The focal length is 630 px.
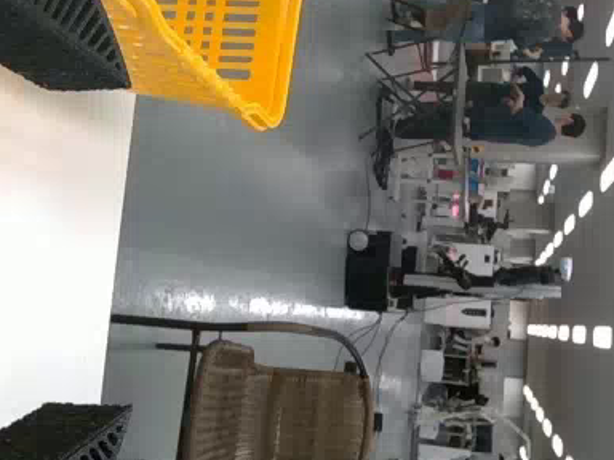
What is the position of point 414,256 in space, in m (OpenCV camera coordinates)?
(1.011, 0.247, 5.837)

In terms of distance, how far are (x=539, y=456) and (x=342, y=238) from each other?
600.1 centimetres

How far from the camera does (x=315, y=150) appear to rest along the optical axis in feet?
12.301

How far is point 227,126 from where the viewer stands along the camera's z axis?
8.432ft

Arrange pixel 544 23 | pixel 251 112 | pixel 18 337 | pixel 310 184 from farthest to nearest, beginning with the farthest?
pixel 544 23, pixel 310 184, pixel 18 337, pixel 251 112

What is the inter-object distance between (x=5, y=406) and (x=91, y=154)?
0.778 ft

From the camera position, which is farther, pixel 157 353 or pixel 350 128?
pixel 350 128

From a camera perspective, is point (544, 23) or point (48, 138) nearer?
point (48, 138)

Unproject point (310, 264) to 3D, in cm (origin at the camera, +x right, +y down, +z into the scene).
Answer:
(2.8, 20.3, 372.7)

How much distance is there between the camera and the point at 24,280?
0.534 meters

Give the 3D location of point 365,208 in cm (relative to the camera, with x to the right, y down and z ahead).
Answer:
(47.7, -17.4, 509.2)

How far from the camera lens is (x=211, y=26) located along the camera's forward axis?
533 mm

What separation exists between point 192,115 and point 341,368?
2761 mm

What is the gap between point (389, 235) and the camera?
458.8 centimetres

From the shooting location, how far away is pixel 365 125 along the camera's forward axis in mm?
4963

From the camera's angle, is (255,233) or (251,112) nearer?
(251,112)

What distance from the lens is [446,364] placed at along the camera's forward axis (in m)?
8.011

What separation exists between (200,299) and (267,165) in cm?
86.2

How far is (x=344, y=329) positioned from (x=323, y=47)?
2.011 m

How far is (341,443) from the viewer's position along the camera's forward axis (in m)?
1.836

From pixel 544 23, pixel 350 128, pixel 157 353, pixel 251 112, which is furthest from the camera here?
pixel 544 23

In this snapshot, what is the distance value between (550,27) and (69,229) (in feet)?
18.096

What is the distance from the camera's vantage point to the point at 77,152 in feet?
1.939
